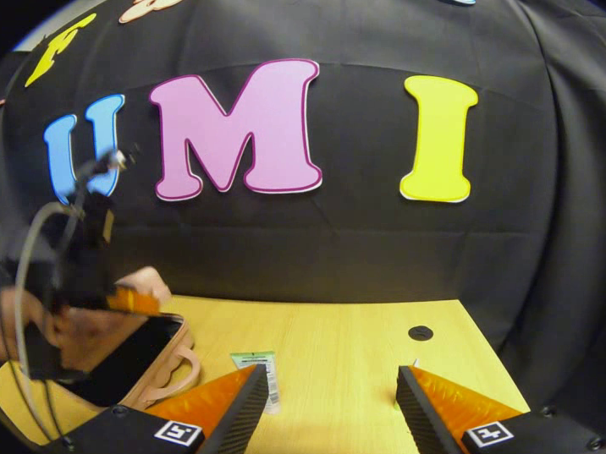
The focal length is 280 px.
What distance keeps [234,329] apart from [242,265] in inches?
6.80

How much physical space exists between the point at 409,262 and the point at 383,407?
36.4 cm

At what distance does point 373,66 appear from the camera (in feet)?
1.439

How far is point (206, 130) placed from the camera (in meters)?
0.491

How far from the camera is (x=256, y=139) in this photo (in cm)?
49.3

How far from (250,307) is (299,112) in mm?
532

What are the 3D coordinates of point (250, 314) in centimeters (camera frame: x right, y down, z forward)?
(-13.3, 24.2, 63.1)

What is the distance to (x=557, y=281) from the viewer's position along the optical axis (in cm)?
45.2

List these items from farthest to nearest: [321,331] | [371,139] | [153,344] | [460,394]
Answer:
[321,331]
[371,139]
[153,344]
[460,394]

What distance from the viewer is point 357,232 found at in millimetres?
555

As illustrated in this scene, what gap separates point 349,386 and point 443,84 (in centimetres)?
68.3

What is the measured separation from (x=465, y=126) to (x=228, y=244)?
0.598 m

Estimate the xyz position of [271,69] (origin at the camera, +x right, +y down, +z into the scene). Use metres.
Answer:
(-0.070, -0.354, 0.449)

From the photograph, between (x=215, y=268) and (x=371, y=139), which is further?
(x=215, y=268)

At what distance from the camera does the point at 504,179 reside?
1.586 ft

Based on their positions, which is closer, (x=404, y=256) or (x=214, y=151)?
(x=214, y=151)

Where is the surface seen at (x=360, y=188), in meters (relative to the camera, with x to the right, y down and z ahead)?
(0.113, -0.088, 0.519)

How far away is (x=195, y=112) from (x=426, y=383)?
1.938 ft

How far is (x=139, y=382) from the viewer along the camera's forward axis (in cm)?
28.4

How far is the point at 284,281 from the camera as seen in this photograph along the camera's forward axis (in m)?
0.634

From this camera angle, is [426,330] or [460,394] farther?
[426,330]

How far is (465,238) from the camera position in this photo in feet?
1.764

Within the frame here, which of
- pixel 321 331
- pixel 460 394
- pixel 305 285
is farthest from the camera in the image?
pixel 305 285
